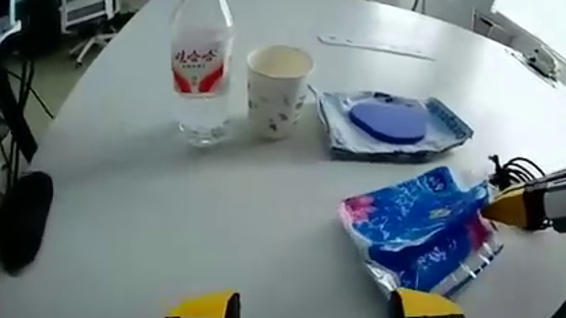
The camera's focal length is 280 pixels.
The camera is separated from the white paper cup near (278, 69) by 28.2 centimeters.
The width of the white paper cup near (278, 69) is 5.3 centimeters.
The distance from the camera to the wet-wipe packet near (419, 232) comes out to 20.1 centimeters.
